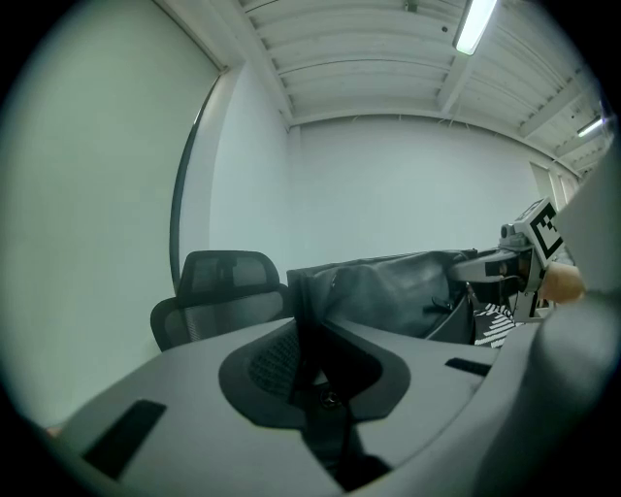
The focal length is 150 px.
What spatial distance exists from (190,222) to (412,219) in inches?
75.76

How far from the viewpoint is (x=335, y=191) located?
5.225 ft

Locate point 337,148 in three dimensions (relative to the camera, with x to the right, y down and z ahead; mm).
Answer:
(331, -1230, 1592)

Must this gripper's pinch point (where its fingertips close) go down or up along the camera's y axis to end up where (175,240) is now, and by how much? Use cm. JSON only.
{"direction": "up", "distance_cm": 9.1}

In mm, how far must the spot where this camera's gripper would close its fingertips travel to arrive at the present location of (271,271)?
501

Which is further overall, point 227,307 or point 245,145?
point 245,145

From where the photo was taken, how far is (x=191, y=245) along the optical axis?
57.7 centimetres

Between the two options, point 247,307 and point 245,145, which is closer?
point 247,307

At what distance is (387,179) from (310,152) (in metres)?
0.978

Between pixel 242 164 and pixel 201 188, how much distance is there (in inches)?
12.48

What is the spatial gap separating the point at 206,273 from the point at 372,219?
1.544m

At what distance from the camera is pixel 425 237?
1.403 meters

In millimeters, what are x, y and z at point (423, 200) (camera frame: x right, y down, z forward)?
(1307, -548, 1410)

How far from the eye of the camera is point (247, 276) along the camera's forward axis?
55.1 centimetres

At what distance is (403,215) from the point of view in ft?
4.776

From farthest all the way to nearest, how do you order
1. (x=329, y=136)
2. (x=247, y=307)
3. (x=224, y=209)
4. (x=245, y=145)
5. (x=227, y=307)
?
(x=329, y=136), (x=245, y=145), (x=224, y=209), (x=247, y=307), (x=227, y=307)

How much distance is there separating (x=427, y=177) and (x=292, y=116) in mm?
1816

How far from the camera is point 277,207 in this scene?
128.2 cm

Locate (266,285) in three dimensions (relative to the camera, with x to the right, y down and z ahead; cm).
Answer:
(-18.4, 16.0, 59.1)

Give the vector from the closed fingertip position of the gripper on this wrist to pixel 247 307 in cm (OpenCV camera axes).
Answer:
(-26.0, 18.7, 43.4)

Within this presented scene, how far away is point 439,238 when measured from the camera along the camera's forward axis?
1.369 metres

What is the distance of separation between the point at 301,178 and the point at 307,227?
23.84 inches

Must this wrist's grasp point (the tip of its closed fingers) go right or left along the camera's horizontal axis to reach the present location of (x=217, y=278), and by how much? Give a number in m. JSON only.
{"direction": "left", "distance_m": 0.336}

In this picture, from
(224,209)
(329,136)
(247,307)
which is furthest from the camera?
(329,136)

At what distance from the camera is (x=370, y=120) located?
151.1 cm

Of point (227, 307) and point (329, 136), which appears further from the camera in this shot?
point (329, 136)

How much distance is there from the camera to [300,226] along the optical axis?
5.414 feet
